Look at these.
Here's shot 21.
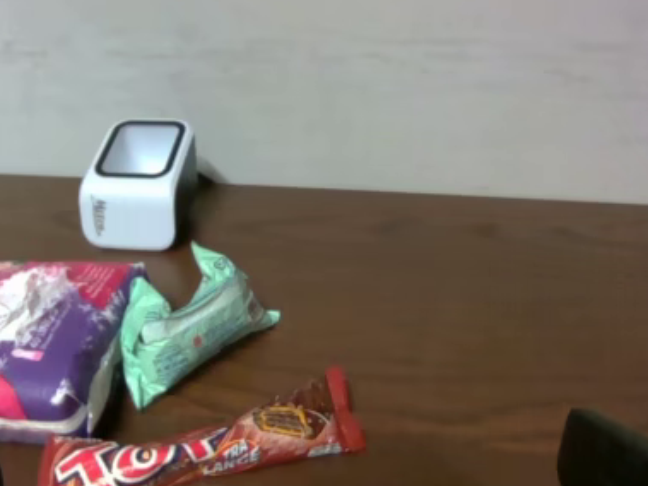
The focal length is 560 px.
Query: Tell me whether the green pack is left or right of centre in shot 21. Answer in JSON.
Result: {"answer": "left"}
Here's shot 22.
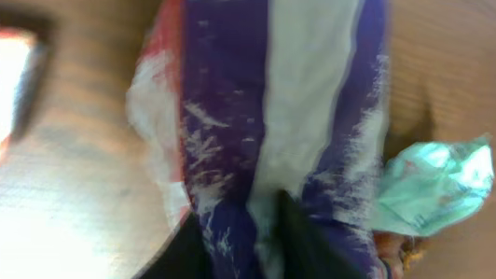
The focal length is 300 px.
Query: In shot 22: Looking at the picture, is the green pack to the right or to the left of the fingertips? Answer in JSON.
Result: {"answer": "right"}
